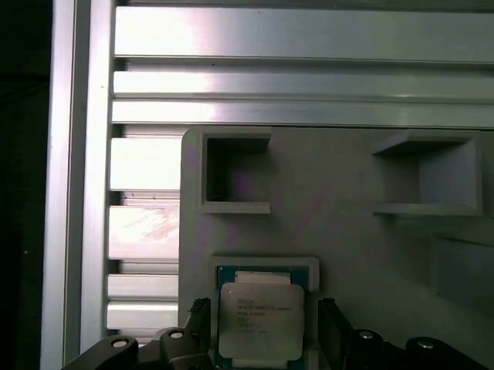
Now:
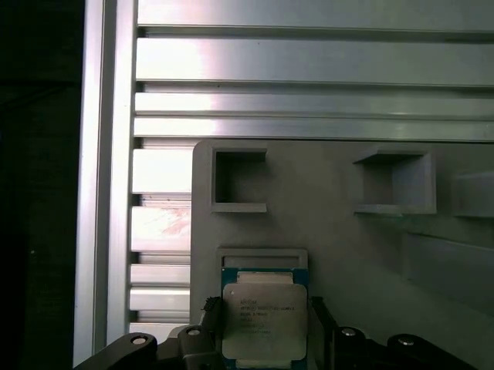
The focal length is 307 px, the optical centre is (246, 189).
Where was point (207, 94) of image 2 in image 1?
[199, 74]
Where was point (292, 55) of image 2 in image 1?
[299, 27]
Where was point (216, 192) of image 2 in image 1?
[208, 188]
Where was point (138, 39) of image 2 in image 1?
[118, 8]
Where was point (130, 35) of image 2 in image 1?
[107, 3]
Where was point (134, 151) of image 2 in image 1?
[113, 140]
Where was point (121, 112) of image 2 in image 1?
[97, 95]
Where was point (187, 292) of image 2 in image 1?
[175, 307]
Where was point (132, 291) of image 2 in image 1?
[110, 307]
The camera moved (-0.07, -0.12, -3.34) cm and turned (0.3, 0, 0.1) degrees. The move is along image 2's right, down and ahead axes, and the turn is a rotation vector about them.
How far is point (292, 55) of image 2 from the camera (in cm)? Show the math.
Match in image 1: (299, 27)
Lens distortion: small
With the camera's turn undone = (299, 27) rotated by (-0.3, 0, -0.1) degrees = (299, 29)
Disparity in y = 29 - 55 = -26 px
Pixels from centre = 29 - 189 = -160 px
Depth = (focal length * move down - pixels from centre * move ahead) / disparity = (307 * (-0.12) - (-160) * (-3.34)) / (-26) = (-36.84 - 534.4) / (-26) = -571.24 / (-26) = 22.0 cm
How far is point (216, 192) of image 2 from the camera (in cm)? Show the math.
Match in image 1: (208, 188)
Lens distortion: small
With the camera's turn undone = (208, 188) rotated by (-0.3, 0, -0.1) degrees = (208, 190)
Disparity in x = 208 - 216 = -8 px, too small to triangulate
Depth ~ 17.1 cm
